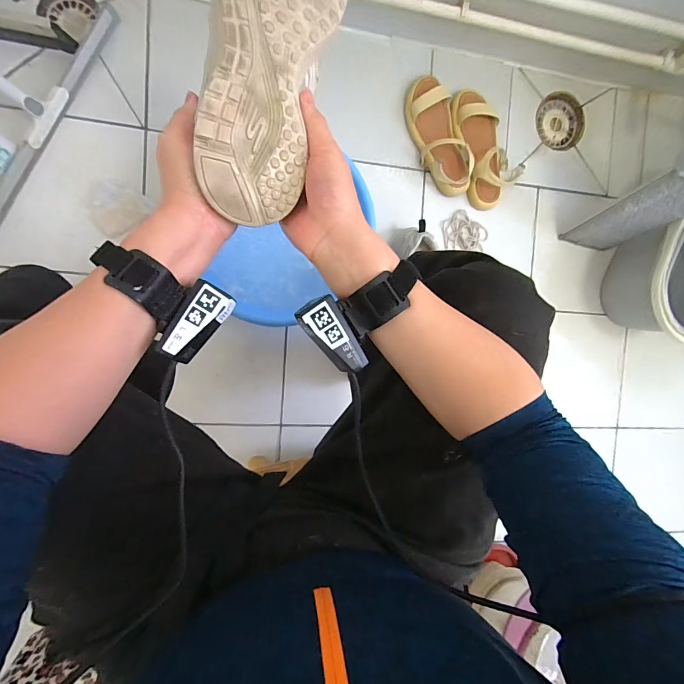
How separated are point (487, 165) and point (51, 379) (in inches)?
33.97

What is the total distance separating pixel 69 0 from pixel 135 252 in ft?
2.61

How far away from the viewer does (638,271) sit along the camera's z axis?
0.85 metres

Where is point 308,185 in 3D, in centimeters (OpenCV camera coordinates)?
(-2.8, -13.0, 29.1)

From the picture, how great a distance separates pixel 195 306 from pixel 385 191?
0.67 metres

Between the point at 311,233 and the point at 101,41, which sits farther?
the point at 101,41

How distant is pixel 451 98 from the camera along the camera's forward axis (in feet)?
2.62

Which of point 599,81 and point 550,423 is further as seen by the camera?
point 599,81

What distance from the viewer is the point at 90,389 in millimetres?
250

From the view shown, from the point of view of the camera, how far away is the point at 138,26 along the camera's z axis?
69.2 centimetres

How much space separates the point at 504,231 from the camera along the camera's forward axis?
33.26 inches

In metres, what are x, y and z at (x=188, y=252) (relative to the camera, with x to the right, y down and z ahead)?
(-0.128, -0.075, 0.292)

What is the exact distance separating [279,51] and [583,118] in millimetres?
994

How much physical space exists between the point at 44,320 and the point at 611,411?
1.19m

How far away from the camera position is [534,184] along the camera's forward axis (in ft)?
2.91

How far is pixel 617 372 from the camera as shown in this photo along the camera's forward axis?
3.094 ft

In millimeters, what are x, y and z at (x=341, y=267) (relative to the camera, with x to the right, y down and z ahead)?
(-1, -62, 291)

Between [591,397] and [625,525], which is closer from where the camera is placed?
[625,525]

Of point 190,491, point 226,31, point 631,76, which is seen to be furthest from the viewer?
point 631,76

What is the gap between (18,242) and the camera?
0.67 m

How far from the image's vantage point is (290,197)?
296 millimetres

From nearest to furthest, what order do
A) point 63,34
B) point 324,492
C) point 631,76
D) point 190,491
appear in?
point 190,491, point 324,492, point 63,34, point 631,76

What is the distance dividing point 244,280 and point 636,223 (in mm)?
879
